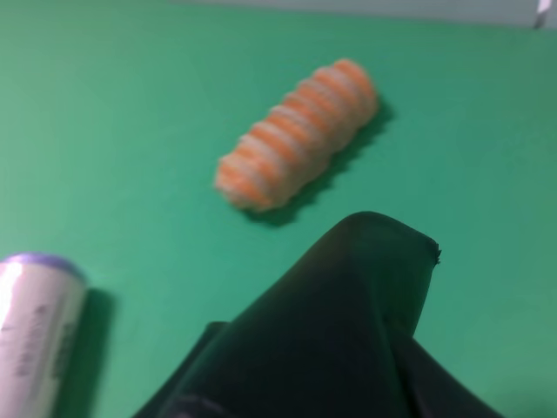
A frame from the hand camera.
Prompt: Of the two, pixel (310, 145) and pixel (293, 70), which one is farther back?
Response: pixel (293, 70)

